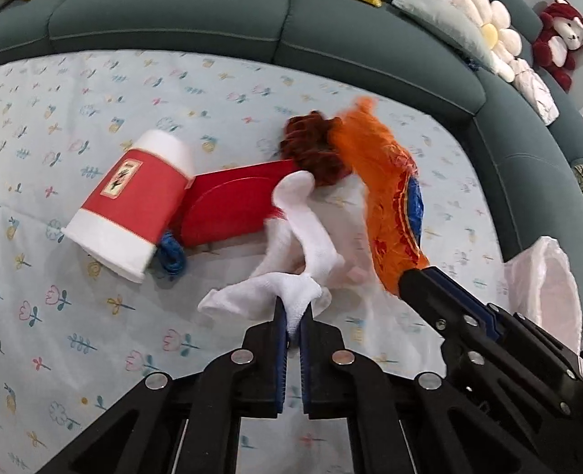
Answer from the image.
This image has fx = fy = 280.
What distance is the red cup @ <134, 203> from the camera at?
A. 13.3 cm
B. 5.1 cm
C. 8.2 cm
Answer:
A. 13.3 cm
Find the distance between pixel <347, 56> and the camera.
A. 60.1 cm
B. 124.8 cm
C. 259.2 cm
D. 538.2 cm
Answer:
A. 60.1 cm
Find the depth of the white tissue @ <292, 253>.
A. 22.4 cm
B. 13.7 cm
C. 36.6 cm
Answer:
B. 13.7 cm
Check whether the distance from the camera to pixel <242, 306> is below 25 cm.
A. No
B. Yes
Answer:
B. Yes
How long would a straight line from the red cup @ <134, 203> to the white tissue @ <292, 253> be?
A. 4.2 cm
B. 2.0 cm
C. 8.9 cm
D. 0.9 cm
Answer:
C. 8.9 cm
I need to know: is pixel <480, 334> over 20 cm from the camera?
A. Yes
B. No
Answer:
B. No
